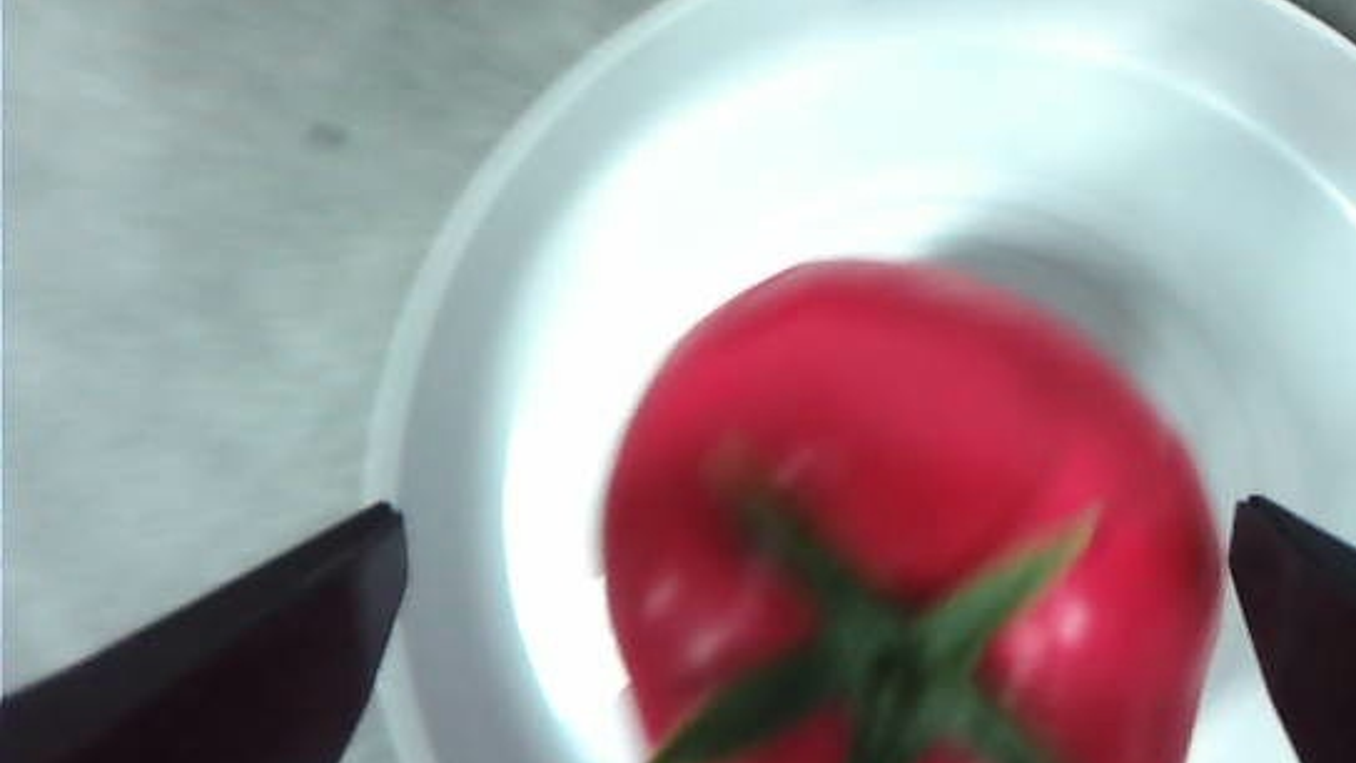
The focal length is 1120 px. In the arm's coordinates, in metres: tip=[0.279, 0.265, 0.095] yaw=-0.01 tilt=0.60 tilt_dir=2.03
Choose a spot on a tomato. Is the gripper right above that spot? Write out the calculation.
Tomato: at (901, 430)
Going straight down, the gripper lands at: (826, 536)
Offset right in the picture: about 0.009 m
Offset up in the picture: about 0.011 m
Picture right, in the arm's axes = (cos(yaw), sin(yaw)) = (cos(-0.01), sin(-0.01)) = (1.000, -0.010)
Picture up, in the arm's axes = (-sin(yaw), cos(yaw)) = (0.010, 1.000)
Move = offset right * picture right + offset up * picture up = 0.009 * (1.000, -0.010) + 0.011 * (0.010, 1.000) = (0.009, 0.011) m
Goal = tip + move = (0.279, 0.265) + (0.009, 0.011) = (0.288, 0.276) m
Length of the move = sqrt(0.009^2 + 0.011^2) = 0.014 m
Lined up (within 0.02 m)? 0.014 < 0.02, so yes
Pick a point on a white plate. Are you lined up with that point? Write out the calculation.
White plate: at (1083, 118)
Going straight down, the gripper lands at: (826, 536)
Offset right in the picture: about 0.025 m
Offset up in the picture: about 0.063 m
Picture right, in the arm's axes = (cos(yaw), sin(yaw)) = (cos(-0.01), sin(-0.01)) = (1.000, -0.010)
Picture up, in the arm's axes = (-sin(yaw), cos(yaw)) = (0.010, 1.000)
Move = offset right * picture right + offset up * picture up = 0.025 * (1.000, -0.010) + 0.063 * (0.010, 1.000) = (0.026, 0.063) m
Goal = tip + move = (0.279, 0.265) + (0.026, 0.063) = (0.305, 0.328) m
Length of the move = sqrt(0.026^2 + 0.063^2) = 0.068 m
Lined up (within 0.02 m)? 0.068 >= 0.02, so no
